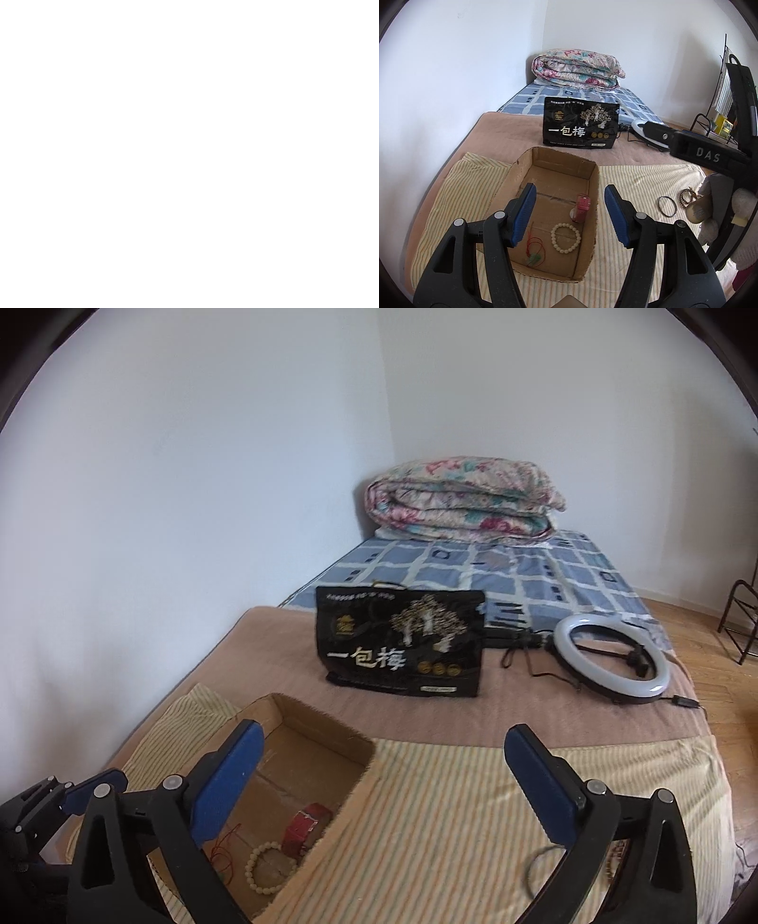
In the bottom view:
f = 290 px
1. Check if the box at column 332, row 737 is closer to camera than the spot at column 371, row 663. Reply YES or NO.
YES
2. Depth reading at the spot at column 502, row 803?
about 10 inches
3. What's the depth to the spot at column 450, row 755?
about 13 inches
